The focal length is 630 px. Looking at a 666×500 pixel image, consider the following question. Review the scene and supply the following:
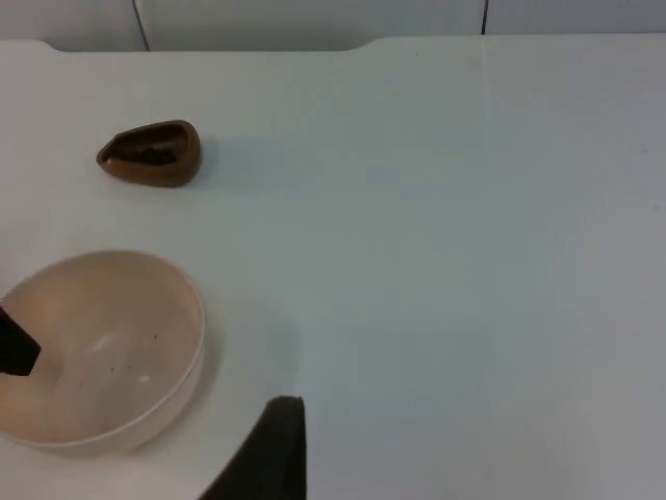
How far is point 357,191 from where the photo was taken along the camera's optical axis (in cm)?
57.0

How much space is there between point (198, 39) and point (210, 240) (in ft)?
1.10

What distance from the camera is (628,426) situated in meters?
0.41

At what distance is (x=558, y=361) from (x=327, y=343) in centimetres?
16.2

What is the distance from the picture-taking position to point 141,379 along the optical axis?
453 mm

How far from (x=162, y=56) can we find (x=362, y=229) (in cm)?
36.6

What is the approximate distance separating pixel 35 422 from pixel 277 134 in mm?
348

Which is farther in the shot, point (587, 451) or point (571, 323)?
point (571, 323)

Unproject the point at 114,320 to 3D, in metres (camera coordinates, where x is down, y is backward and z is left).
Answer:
(0.039, -0.474, 0.161)

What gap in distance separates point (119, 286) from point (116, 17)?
0.43 metres

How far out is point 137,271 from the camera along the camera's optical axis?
1.478ft

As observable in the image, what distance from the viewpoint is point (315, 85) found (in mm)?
683

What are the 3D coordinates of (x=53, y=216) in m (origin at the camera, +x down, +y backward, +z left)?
(-0.047, -0.571, 0.248)

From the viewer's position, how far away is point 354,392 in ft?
1.43

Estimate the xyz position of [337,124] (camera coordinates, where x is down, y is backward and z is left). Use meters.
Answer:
(-0.144, -0.636, -0.006)

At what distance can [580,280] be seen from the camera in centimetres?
48.8

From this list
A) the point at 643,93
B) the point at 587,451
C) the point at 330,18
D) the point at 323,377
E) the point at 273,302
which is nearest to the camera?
the point at 587,451

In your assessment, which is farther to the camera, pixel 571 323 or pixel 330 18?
pixel 330 18

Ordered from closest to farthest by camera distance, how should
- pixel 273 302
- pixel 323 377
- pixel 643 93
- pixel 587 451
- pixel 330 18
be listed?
pixel 587 451
pixel 323 377
pixel 273 302
pixel 643 93
pixel 330 18

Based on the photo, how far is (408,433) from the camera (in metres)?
0.41

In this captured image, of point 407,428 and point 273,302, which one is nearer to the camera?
point 407,428

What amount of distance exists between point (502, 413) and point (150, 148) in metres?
0.40

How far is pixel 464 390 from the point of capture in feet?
1.42
